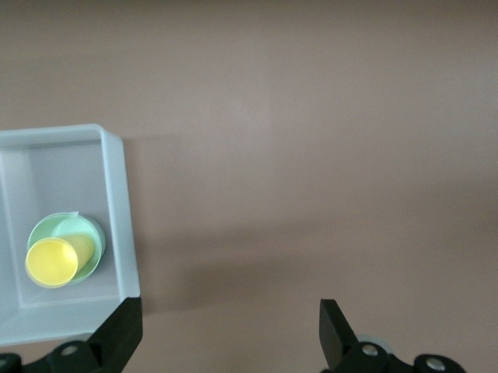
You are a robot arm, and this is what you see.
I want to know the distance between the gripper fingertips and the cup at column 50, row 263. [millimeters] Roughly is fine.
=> My estimate: 394 mm.
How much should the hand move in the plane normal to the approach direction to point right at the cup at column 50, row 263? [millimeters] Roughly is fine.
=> Shift 282 mm to the left and 68 mm down.
